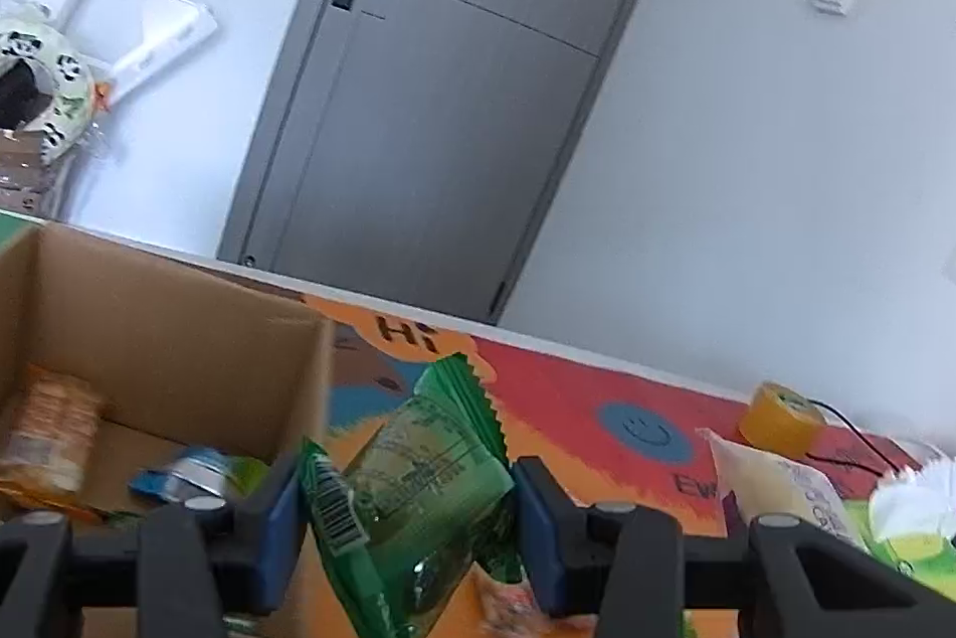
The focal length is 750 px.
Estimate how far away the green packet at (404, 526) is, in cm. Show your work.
True span ≈ 3.6 cm
Opposite edges: (326, 566), (508, 474)
Span in pixels = √((508 - 326)² + (566 - 474)²) = 204 px
Depth = focal length · true span / span in pixels = 750 · 3.6 / 204 = 13.2 cm
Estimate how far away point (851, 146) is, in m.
1.11
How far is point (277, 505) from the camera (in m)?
0.11
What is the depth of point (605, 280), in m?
1.80
